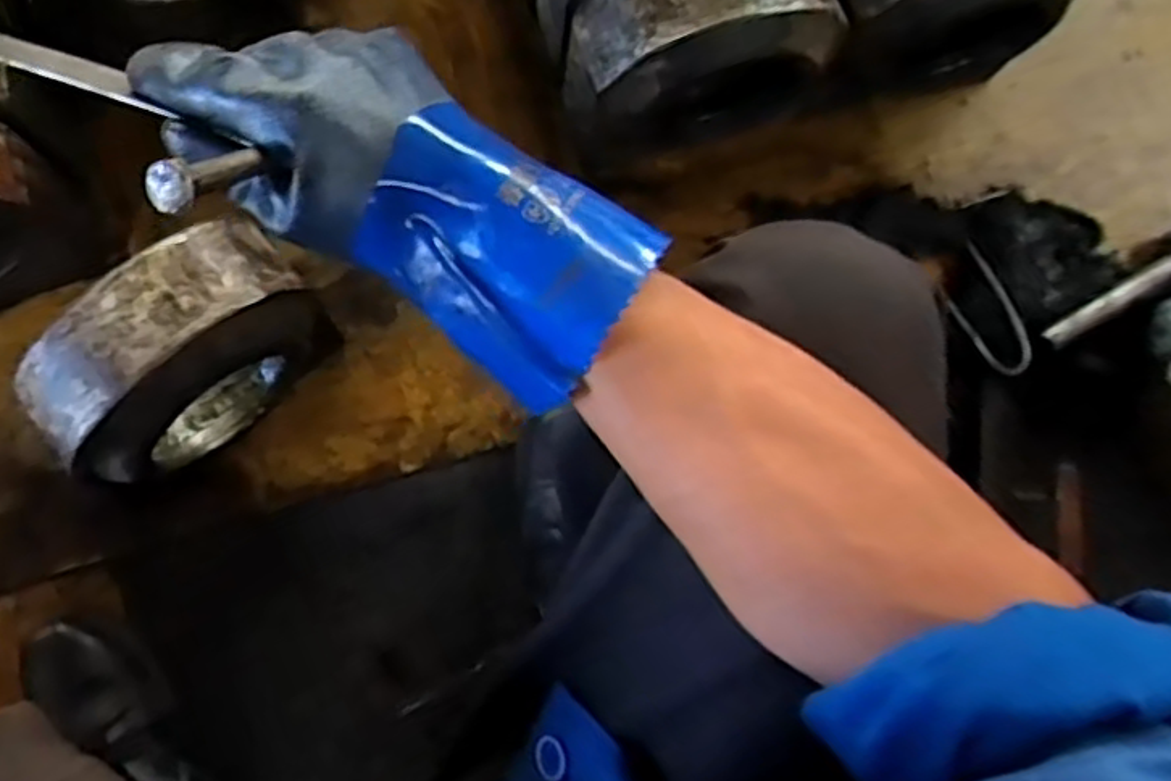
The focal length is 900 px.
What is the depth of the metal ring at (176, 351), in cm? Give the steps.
Edge pixels: (48, 442), (295, 266)
Physical span ≈ 24.3 cm
Span in the image = sqrt((295 - 48)^2 + (442 - 266)^2) = 303 px
Depth = focal length * physical span / span in the image = 900 * 24.3 / 303 = 72.2 cm
